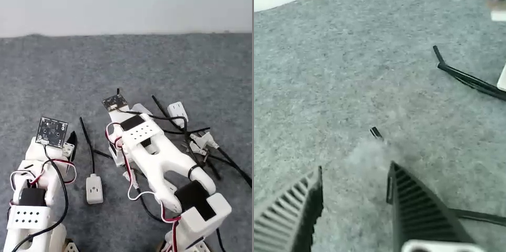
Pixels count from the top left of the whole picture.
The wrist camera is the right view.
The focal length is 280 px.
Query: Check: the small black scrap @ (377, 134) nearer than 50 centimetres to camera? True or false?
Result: true
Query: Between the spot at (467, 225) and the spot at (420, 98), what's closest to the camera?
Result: spot at (467, 225)
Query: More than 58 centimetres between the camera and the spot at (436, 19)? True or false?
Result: false
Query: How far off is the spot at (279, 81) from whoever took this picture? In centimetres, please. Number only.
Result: 28.1
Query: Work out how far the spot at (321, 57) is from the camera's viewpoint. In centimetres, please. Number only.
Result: 29.1
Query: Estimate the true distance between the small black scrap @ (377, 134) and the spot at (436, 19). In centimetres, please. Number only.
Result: 15.5
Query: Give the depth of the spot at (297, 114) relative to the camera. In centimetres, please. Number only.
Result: 25.3
